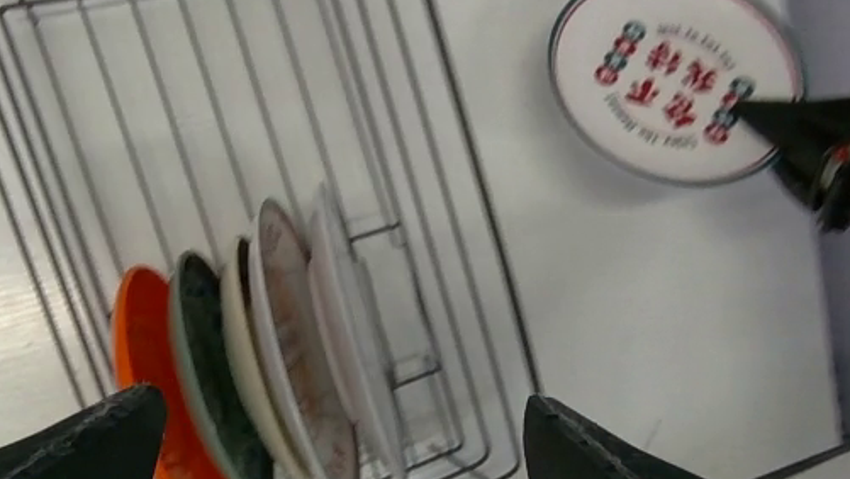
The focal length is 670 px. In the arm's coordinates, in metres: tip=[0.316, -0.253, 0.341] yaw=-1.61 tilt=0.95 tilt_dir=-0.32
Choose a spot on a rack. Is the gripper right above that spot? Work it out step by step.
Rack: at (165, 73)
Going straight down, the gripper lands at: (215, 369)
Gap right in the picture ≈ -0.017 m
Gap up in the picture ≈ 0.189 m
Picture right, in the arm's axes = (cos(yaw), sin(yaw)) = (cos(-1.61), sin(-1.61)) = (-0.039, -0.999)
Picture up, in the arm's axes = (-sin(yaw), cos(yaw)) = (0.999, -0.039)
Move = gap right · picture right + gap up · picture up = -0.017 · (-0.039, -0.999) + 0.189 · (0.999, -0.039) = (0.189, 0.010) m
Goal = tip + move = (0.316, -0.253) + (0.189, 0.010) = (0.505, -0.243) m
Distance to move = √(0.189² + 0.010²) = 0.189 m
Lined up (within 0.02 m)? 0.189 ≥ 0.02, so no
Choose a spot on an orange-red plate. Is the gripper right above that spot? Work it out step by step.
Orange-red plate: at (187, 473)
Going straight down, the gripper lands at: (215, 369)
Gap right in the picture ≈ -0.012 m
Gap up in the picture ≈ -0.052 m
Picture right, in the arm's axes = (cos(yaw), sin(yaw)) = (cos(-1.61), sin(-1.61)) = (-0.039, -0.999)
Picture up, in the arm's axes = (-sin(yaw), cos(yaw)) = (0.999, -0.039)
Move = gap right · picture right + gap up · picture up = -0.012 · (-0.039, -0.999) + (-0.052) · (0.999, -0.039) = (-0.051, 0.014) m
Goal = tip + move = (0.316, -0.253) + (-0.051, 0.014) = (0.265, -0.239) m
Distance to move = √((-0.051)² + 0.014²) = 0.053 m
Lined up (within 0.02 m)? 0.053 ≥ 0.02, so no
